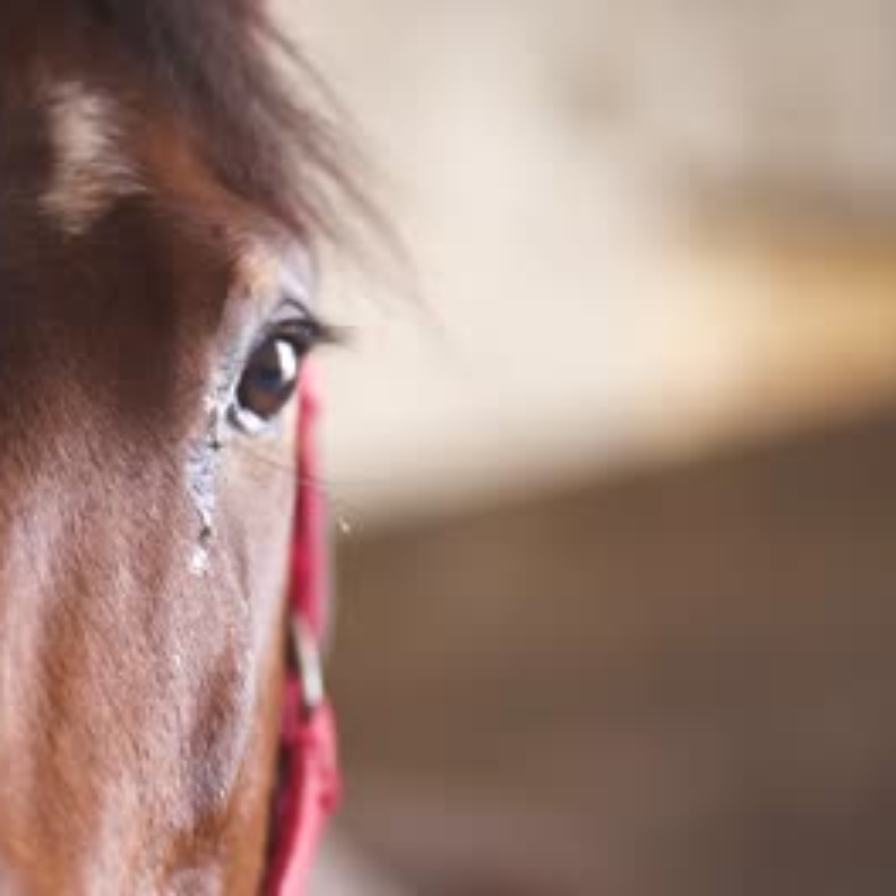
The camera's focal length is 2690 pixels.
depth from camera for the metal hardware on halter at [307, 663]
942 millimeters.
